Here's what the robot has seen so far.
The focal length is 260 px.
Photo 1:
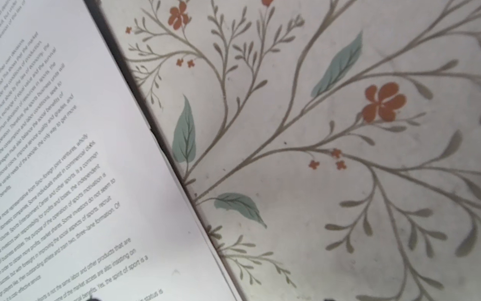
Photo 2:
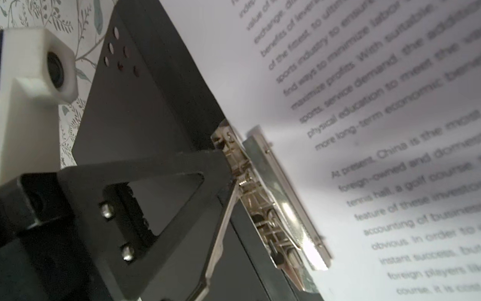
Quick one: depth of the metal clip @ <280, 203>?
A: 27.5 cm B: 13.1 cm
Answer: B
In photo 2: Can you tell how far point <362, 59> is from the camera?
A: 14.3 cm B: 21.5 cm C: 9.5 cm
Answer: C
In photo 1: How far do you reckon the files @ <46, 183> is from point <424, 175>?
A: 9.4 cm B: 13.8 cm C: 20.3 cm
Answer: C
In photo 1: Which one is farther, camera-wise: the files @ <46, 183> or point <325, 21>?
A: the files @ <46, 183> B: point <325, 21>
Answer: A
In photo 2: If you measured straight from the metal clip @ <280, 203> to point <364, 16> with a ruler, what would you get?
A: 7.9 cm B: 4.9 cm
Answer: A
